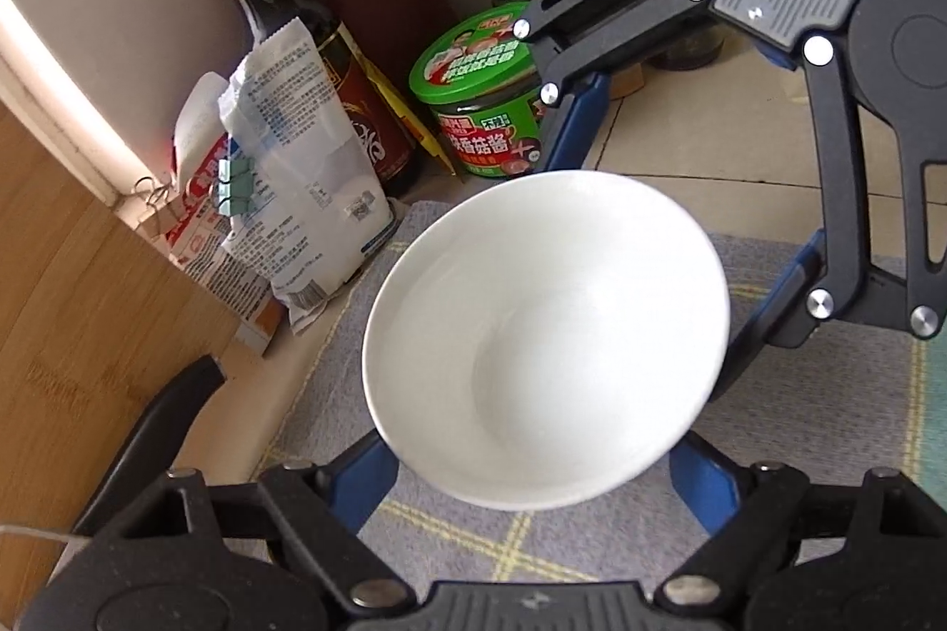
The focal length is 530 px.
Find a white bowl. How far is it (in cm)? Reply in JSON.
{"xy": [545, 338], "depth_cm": 17.7}
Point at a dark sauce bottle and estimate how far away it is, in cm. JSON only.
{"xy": [359, 95], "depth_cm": 31.1}
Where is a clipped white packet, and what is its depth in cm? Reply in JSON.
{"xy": [298, 166], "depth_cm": 28.7}
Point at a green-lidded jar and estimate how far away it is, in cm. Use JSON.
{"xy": [480, 103], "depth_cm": 29.7}
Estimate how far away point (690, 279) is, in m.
0.141
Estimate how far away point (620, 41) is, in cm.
14.5
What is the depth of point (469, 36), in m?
0.323
